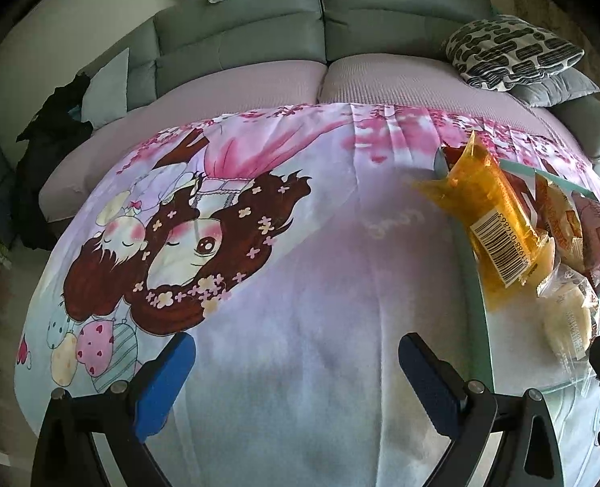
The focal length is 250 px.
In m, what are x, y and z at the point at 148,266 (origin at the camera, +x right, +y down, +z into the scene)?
(-0.149, 0.019, 0.210)

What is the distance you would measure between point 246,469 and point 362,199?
229 mm

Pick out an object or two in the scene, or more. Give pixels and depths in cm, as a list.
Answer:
- orange packet [494, 214]: 11.0 cm
- tray [472, 278]: 13.6 cm

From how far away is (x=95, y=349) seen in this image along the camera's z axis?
0.515 feet

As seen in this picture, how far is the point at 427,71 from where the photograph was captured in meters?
0.447

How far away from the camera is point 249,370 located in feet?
0.467

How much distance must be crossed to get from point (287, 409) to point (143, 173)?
0.366 m

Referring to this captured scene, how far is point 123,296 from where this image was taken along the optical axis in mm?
192

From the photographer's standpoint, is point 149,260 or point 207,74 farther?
point 207,74

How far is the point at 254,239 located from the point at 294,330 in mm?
87

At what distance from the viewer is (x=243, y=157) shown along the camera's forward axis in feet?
0.947

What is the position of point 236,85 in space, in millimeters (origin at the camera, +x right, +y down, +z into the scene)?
(-170, -443, 571)

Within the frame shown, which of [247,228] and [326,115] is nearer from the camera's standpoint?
[247,228]

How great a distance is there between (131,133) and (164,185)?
513 millimetres

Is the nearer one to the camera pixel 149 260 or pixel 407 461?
pixel 407 461

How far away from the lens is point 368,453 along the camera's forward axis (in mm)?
99

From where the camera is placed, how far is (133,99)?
2.804ft

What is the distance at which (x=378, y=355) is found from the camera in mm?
136
